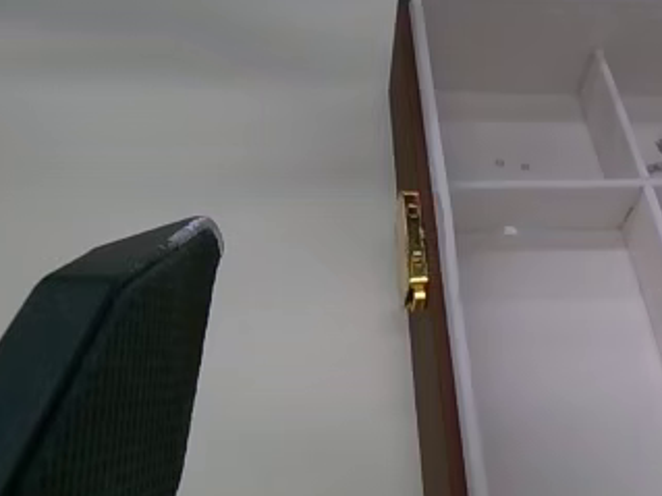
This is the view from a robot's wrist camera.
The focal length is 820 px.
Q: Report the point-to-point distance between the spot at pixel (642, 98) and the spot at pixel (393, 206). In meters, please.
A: The distance is about 0.123 metres.
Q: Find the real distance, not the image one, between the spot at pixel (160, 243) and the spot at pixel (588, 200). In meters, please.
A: Somewhere around 0.213 metres.
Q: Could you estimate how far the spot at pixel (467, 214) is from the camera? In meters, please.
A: I'd estimate 0.277 metres.
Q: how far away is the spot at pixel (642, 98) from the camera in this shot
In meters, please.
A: The camera is 0.326 metres from the spot at pixel (642, 98).
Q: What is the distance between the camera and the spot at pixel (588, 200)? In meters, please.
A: 0.274 metres or so.
